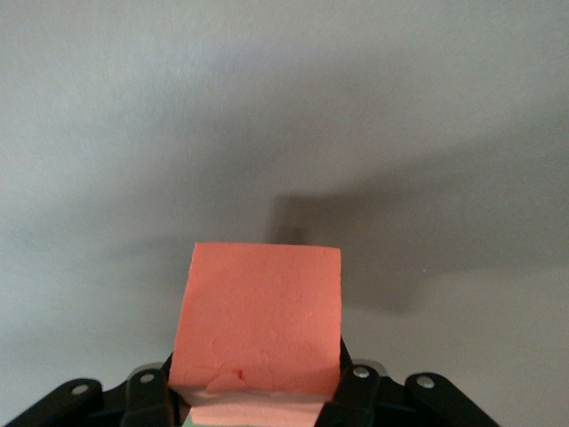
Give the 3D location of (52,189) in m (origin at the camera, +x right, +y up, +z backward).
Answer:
(-0.153, 0.017, -0.222)

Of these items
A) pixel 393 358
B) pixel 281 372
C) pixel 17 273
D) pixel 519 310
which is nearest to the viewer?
pixel 281 372

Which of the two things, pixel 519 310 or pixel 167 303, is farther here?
pixel 167 303

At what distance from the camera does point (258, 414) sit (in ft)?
0.438

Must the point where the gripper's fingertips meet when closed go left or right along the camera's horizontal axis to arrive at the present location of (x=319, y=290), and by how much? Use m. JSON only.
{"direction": "right", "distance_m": 0.024}

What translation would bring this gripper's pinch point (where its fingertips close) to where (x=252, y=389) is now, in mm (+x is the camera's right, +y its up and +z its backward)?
(-1, -1, 44)

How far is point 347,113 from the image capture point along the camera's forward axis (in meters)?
0.159

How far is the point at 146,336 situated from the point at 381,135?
0.244 m

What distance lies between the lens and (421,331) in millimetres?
217

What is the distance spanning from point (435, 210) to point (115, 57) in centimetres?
17.7

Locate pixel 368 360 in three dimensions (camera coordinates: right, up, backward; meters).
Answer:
(0.056, -0.101, -0.237)

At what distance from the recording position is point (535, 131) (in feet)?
0.476

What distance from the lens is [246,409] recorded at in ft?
0.428

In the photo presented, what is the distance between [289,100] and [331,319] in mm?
100

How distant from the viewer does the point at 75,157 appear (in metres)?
0.205

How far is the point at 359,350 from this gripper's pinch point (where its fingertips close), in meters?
0.102

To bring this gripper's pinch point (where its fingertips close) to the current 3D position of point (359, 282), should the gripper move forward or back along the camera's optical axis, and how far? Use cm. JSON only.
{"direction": "forward", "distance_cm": 4.4}

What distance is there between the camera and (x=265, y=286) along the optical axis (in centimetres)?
14.0

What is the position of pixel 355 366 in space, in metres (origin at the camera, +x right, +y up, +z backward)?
(0.023, -0.052, -0.117)

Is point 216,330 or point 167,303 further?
point 167,303

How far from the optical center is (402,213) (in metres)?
0.179

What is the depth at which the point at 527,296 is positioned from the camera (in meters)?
0.187

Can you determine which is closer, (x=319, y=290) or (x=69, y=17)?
(x=319, y=290)

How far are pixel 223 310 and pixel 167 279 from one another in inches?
4.91

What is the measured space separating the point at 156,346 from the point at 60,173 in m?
0.158

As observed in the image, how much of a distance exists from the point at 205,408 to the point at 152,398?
1.42 inches

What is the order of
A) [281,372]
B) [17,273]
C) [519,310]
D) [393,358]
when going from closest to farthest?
[281,372] < [519,310] < [393,358] < [17,273]
